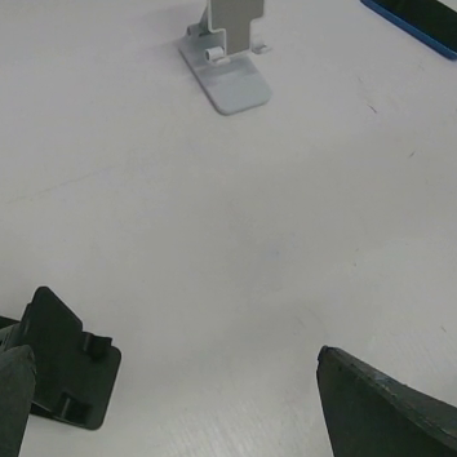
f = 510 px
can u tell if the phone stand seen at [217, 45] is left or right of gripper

Right

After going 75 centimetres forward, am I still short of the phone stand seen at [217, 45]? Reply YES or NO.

NO

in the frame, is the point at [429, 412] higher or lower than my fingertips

Lower

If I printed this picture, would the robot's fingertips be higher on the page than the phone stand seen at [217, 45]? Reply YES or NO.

NO

